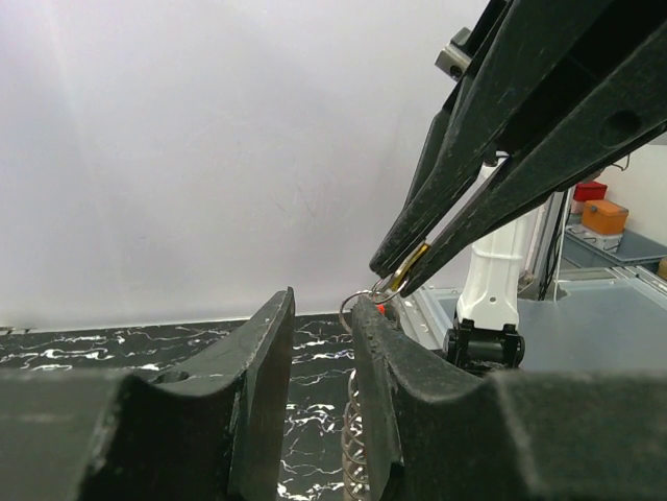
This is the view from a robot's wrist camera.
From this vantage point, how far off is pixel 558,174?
0.115 meters

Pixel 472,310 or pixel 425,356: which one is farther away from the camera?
Pixel 472,310

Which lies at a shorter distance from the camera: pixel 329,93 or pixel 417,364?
Pixel 417,364

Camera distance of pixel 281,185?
0.678 meters

